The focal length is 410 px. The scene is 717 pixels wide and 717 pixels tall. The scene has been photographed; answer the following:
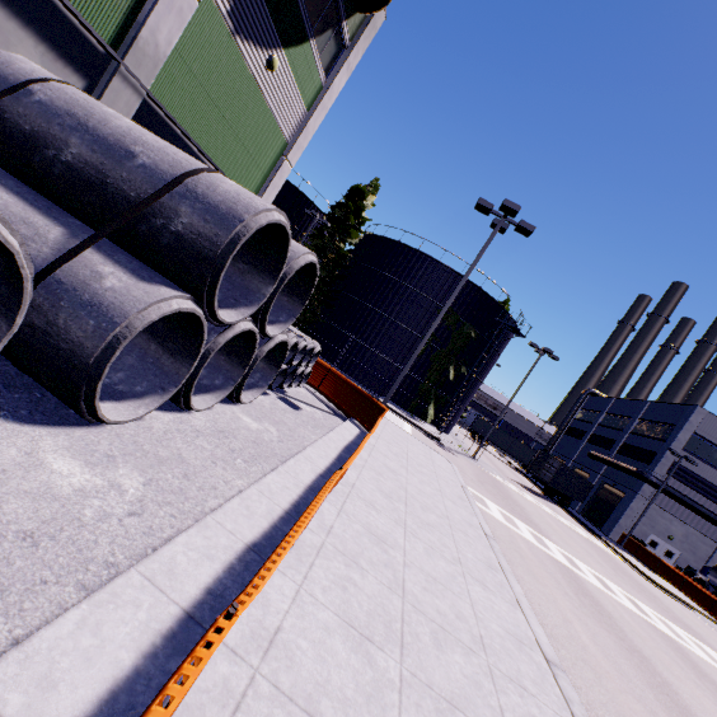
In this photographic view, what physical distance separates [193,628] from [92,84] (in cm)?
1100

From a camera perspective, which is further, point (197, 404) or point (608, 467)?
point (608, 467)

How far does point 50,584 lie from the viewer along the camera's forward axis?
2.82 meters

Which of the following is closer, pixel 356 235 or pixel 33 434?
pixel 33 434

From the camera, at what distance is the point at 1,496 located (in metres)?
3.23

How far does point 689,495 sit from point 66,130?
51.6 metres

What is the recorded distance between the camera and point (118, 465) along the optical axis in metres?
4.52

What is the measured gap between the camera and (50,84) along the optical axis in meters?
6.17

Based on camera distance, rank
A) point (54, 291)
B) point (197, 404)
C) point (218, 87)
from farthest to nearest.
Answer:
point (218, 87)
point (197, 404)
point (54, 291)

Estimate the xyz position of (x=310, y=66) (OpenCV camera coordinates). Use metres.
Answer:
(-1.83, -10.98, 15.17)

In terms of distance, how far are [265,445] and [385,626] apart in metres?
4.13

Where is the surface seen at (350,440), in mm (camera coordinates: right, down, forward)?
(-273, 2406, 11952)

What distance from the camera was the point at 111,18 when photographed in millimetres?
8384

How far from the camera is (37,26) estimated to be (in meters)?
7.37

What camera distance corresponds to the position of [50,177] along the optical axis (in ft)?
19.1

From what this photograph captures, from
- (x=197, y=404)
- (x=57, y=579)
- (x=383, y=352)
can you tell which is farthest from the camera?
(x=383, y=352)

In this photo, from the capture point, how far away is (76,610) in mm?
2618

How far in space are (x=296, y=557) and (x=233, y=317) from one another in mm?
3850

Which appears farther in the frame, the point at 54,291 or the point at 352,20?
the point at 352,20

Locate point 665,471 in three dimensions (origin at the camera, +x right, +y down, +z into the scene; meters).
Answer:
(28.93, 10.64, 39.85)

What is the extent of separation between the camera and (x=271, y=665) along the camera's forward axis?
3.17 m

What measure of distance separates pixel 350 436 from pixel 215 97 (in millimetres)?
11014

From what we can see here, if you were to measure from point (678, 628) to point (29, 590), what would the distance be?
76.8ft
